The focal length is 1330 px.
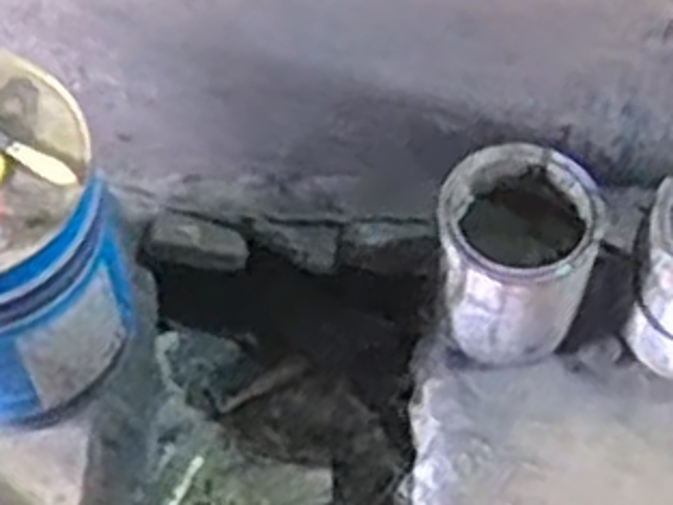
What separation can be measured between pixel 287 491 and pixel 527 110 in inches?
22.58

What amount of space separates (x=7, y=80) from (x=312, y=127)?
41.1cm

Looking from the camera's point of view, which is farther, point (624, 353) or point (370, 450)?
point (370, 450)

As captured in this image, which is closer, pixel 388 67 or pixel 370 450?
pixel 388 67

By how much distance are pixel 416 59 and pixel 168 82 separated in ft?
0.94

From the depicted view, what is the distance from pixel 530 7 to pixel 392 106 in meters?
0.22

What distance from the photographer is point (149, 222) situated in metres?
1.68

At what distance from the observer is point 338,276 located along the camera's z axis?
1.79 metres

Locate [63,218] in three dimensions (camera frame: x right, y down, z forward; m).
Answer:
(-0.252, -0.032, 1.226)

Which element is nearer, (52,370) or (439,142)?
(52,370)

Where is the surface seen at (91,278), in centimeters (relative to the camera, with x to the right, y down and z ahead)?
(-24.8, 2.6, 134.1)

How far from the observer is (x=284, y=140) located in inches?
63.51

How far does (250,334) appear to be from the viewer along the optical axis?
1900 millimetres

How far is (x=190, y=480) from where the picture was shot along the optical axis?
1717mm

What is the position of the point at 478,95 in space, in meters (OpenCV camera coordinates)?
(0.162, -0.180, 1.533)

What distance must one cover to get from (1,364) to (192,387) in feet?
1.70

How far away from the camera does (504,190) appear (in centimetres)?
154.0

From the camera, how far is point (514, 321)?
1449mm

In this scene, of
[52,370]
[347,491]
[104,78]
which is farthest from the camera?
[347,491]

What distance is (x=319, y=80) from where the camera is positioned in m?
1.51

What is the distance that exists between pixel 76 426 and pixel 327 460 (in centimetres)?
37.6

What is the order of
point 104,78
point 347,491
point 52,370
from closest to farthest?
point 52,370 → point 104,78 → point 347,491

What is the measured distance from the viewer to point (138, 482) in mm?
1649
